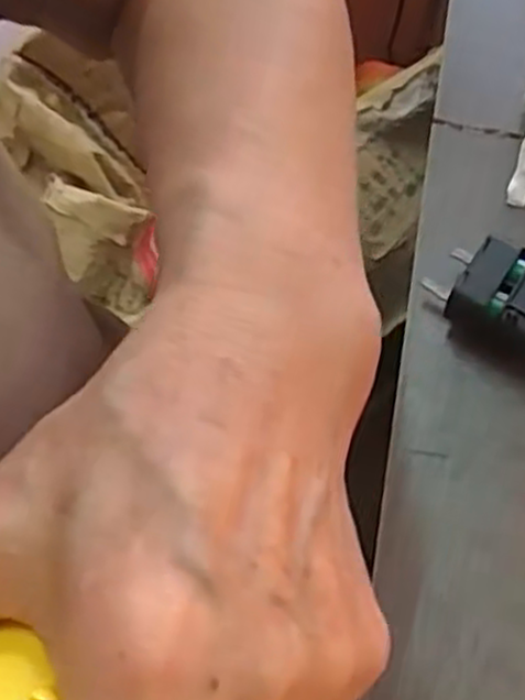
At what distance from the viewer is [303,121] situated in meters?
0.212

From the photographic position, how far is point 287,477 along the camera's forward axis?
0.159 metres

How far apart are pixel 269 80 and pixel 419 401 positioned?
0.121 m

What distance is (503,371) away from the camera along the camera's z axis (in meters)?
0.275

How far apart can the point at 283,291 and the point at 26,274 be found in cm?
5.6

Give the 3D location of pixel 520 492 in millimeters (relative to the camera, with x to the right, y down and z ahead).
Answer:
(85, 47, 259)

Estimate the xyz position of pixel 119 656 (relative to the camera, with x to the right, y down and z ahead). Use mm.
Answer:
(-21, 46, 124)

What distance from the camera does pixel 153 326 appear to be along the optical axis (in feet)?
0.552

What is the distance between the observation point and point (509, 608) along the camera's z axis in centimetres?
24.6

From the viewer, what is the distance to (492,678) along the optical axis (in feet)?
0.784

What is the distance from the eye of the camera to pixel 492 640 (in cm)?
24.4

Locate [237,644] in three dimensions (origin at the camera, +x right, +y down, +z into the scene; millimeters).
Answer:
(-4, 48, 132)

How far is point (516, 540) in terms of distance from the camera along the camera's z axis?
254mm

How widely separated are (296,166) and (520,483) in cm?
13.0

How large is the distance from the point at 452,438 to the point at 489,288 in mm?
52

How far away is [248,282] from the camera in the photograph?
17.5 cm
